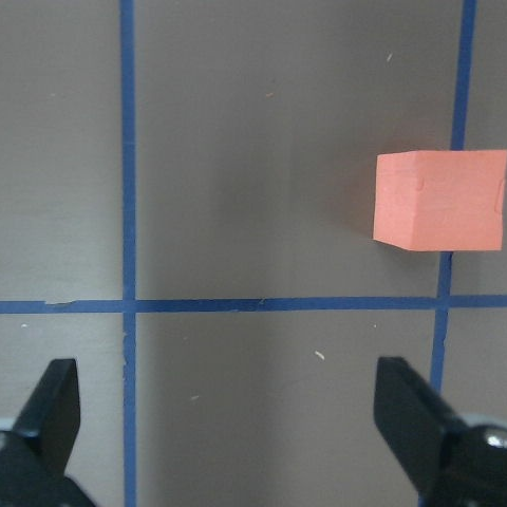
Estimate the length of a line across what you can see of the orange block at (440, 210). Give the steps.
Physical size ≈ 6.2 cm
Edge pixels: (440, 151), (440, 249)
Size in pixels = 249 - 151 = 98 px
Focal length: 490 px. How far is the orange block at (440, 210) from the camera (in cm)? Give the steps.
Distance from the camera = focal length × physical size / size in pixels = 490 × 6.2 / 98 = 31.0 cm
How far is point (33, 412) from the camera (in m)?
0.115
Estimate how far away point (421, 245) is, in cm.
31.4
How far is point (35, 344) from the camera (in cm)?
38.2
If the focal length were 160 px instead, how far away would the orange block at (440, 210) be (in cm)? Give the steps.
Distance from the camera = focal length × physical size / size in pixels = 160 × 6.2 / 98 = 10.1 cm
